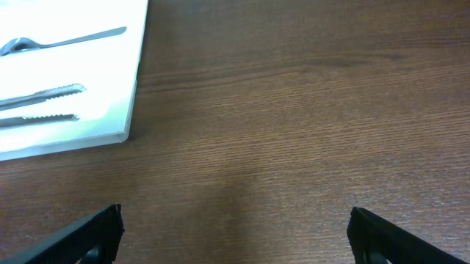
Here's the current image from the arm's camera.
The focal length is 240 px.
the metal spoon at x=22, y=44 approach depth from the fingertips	298 millimetres
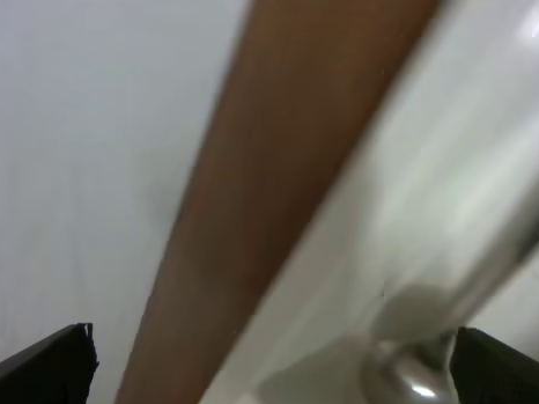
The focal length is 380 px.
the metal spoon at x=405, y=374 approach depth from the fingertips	54 millimetres
